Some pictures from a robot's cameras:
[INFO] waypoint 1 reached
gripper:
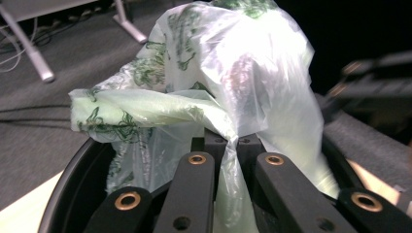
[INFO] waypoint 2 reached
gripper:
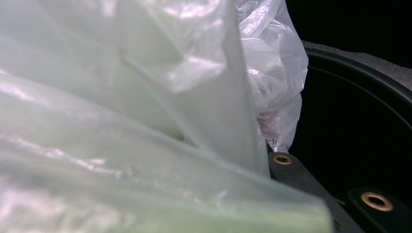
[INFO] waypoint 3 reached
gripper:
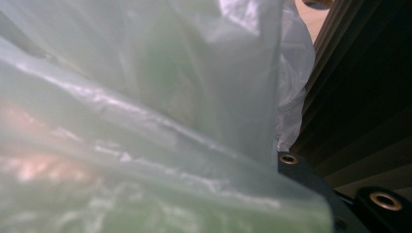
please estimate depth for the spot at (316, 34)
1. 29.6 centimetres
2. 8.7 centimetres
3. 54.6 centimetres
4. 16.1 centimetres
1.
